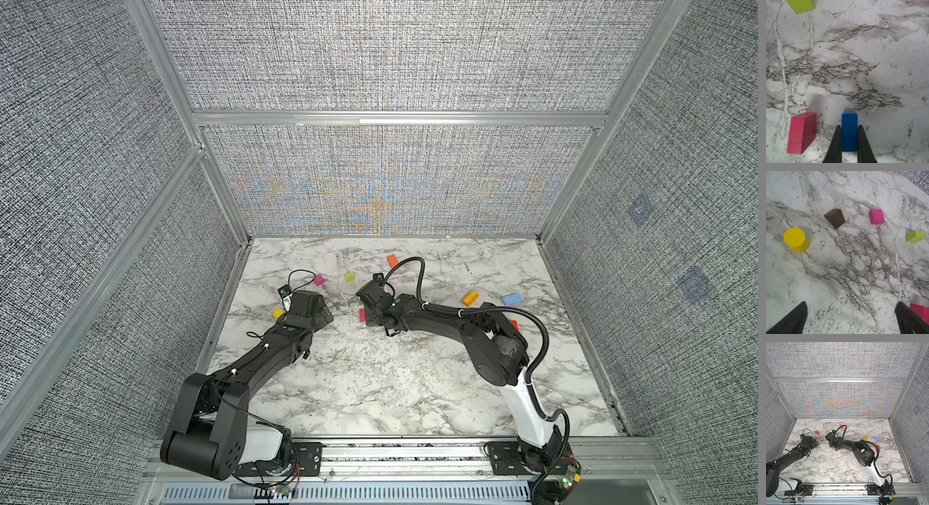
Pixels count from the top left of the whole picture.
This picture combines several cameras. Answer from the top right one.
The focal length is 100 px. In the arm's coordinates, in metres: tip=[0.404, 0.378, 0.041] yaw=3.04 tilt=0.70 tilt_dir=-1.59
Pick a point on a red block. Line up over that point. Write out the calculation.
Red block: pixel (802, 132)
Where the gripper would land: (849, 131)
Offset right in the image ≈ -0.044 m
Offset up in the image ≈ 0.001 m
Image right, in the arm's axes = (cos(yaw), sin(yaw)) = (cos(3.04), sin(3.04)) = (-0.995, 0.101)
Image up, in the arm's axes = (-sin(yaw), cos(yaw)) = (-0.101, -0.995)
Move = offset right * image right + offset up * image up = -0.044 * (-0.995, 0.101) + 0.001 * (-0.101, -0.995) = (0.044, -0.005) m
Target = tip + move = (0.404, 0.378) + (0.044, -0.005) = (0.448, 0.373) m
Distance to move = sqrt(0.044^2 + (-0.005)^2) = 0.044 m
Lined up to begin with (within 0.02 m)? 0.044 >= 0.02, so no
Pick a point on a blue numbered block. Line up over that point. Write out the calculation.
Blue numbered block: pixel (849, 120)
Where the gripper would land: (849, 131)
Offset right in the image ≈ 0.001 m
Offset up in the image ≈ 0.011 m
Image right, in the arm's axes = (cos(yaw), sin(yaw)) = (cos(3.04), sin(3.04)) = (-0.995, 0.101)
Image up, in the arm's axes = (-sin(yaw), cos(yaw)) = (-0.101, -0.995)
Move = offset right * image right + offset up * image up = 0.001 * (-0.995, 0.101) + 0.011 * (-0.101, -0.995) = (-0.002, -0.011) m
Target = tip + move = (0.404, 0.378) + (-0.002, -0.011) = (0.402, 0.367) m
Distance to move = sqrt((-0.002)^2 + (-0.011)^2) = 0.011 m
Lined up to begin with (within 0.02 m)? 0.011 < 0.02, so yes
